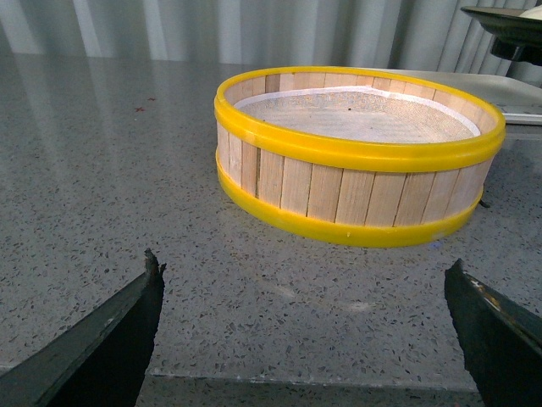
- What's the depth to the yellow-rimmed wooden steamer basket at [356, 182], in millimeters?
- About 190 mm
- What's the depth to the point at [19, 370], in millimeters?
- About 61 mm
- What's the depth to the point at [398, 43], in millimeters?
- About 725 mm
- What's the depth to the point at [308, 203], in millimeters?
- About 206 mm
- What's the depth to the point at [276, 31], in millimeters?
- About 719 mm
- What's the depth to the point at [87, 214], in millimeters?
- About 230 mm
